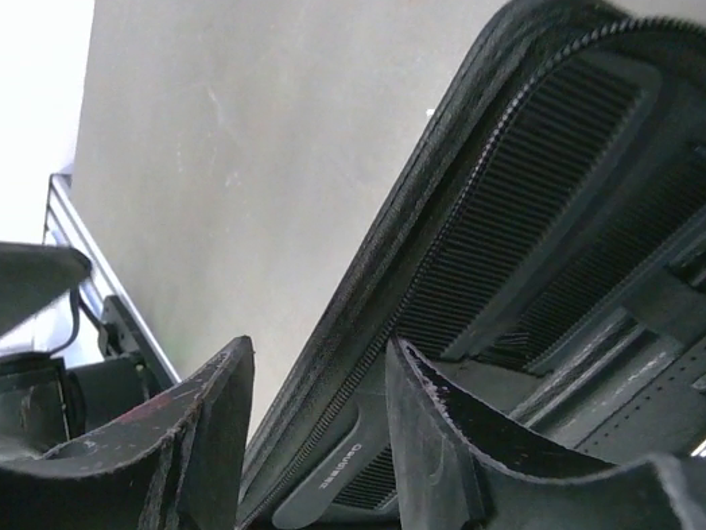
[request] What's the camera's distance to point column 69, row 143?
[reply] 23.9 inches.
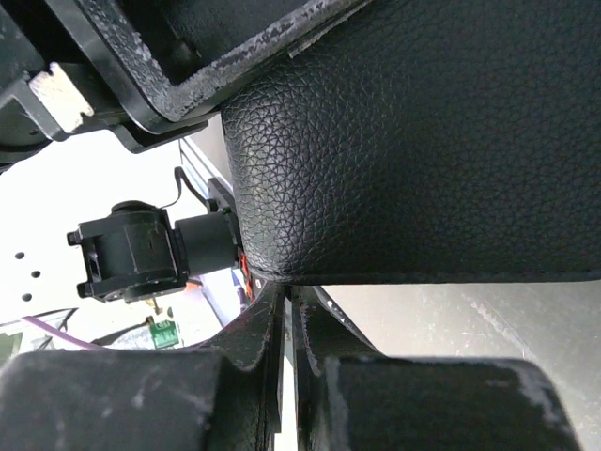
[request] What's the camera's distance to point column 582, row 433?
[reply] 4.6 inches.
